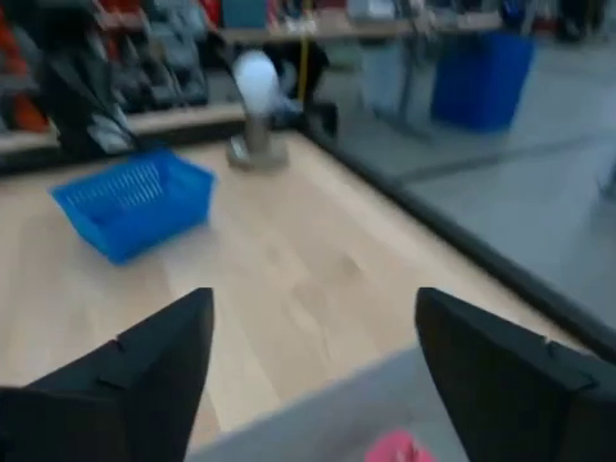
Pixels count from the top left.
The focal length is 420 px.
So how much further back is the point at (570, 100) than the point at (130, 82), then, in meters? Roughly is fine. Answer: Roughly 3.1 metres farther from the camera.
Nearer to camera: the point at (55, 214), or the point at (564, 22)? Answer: The nearer one is the point at (55, 214).
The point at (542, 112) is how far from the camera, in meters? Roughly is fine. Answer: Depth: 3.4 metres.
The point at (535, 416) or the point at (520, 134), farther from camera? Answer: It would be the point at (520, 134).
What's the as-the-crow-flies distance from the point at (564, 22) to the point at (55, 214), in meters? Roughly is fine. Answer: About 5.0 metres, straight-line.
